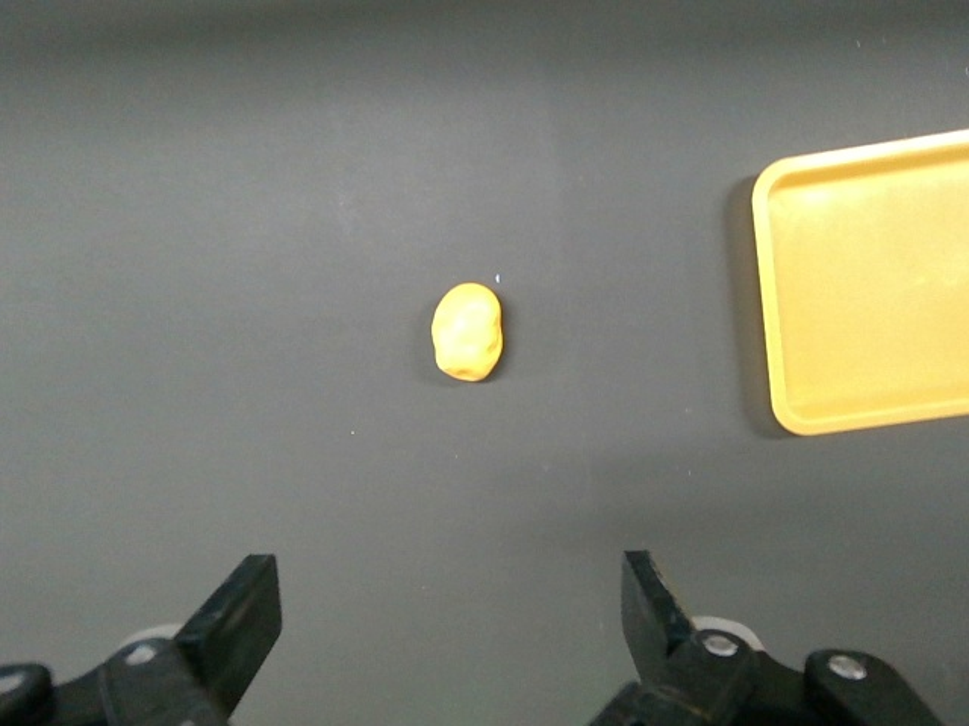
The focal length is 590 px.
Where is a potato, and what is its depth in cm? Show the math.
Pixel: (468, 331)
Endpoints: (467, 283), (467, 381)
Size in the image = 381 - 283 = 98 px
Actual size ≈ 9.3 cm
Depth = focal length * actual size / size in the image = 590 * 9.3 / 98 = 56.0 cm
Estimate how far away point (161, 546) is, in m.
0.631
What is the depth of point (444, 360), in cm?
55.7
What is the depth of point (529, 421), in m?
0.602
